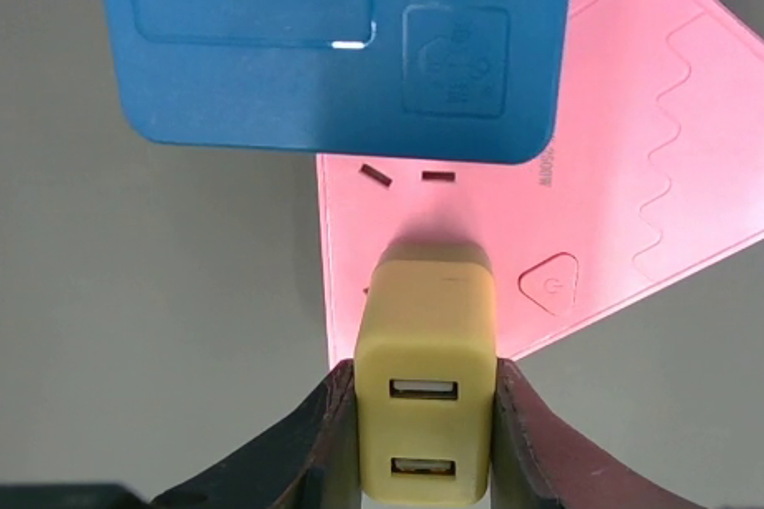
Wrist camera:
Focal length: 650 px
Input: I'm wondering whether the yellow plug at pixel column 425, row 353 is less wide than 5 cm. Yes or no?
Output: Yes
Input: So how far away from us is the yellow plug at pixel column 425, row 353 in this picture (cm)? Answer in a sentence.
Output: The camera is separated from the yellow plug at pixel column 425, row 353 by 11.5 cm.
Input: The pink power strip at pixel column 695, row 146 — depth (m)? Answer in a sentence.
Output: The pink power strip at pixel column 695, row 146 appears at a camera distance of 0.136 m.
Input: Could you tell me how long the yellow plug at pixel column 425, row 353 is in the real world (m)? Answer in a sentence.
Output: The span of the yellow plug at pixel column 425, row 353 along its longest direction is 0.054 m.
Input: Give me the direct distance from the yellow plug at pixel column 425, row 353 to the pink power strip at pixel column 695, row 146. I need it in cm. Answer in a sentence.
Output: The yellow plug at pixel column 425, row 353 and the pink power strip at pixel column 695, row 146 sit about 7.4 cm from each other.
